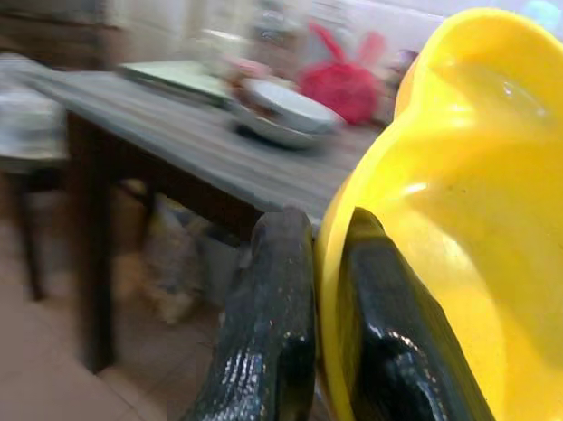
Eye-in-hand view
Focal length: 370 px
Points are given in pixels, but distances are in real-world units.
**Question:** Distance from pixel x=554, y=322 to pixel x=121, y=399? No need to be exact.
**Answer:** ~38 inches.

**Question:** distance from camera to pixel x=451, y=344? No need to be exact.
**Answer:** ~2 inches.

**Question:** Let me know the depth of pixel x=401, y=233. No need to be exact.
**Answer:** ~5 inches.

**Question:** What is the depth value of pixel x=121, y=399? No need to be exact.
**Answer:** ~35 inches.

**Question:** How far does the camera sit from pixel x=554, y=322? No need to be exact.
**Answer:** ~5 inches.

